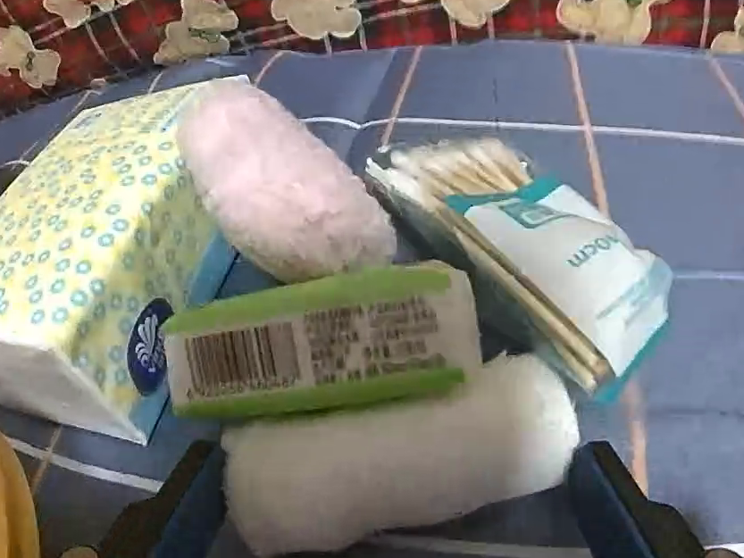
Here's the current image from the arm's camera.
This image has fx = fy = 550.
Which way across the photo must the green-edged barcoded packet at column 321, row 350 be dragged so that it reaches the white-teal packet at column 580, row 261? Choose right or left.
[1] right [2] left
[1] right
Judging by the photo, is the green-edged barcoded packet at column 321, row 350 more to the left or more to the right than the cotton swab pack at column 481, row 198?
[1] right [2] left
[2] left
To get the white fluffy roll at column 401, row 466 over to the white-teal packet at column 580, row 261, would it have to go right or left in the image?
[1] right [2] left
[1] right
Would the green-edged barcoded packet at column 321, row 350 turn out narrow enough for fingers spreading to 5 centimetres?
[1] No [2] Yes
[2] Yes
